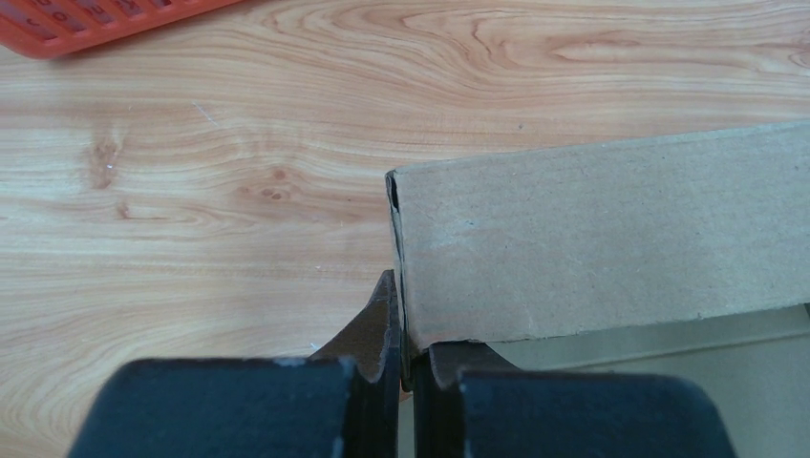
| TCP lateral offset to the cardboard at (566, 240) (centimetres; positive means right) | +4.1 |
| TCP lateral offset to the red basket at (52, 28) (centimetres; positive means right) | -17.1 |
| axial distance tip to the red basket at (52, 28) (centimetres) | 11.7 |
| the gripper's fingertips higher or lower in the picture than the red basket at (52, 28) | lower |
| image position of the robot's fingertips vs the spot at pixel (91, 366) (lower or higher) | higher |
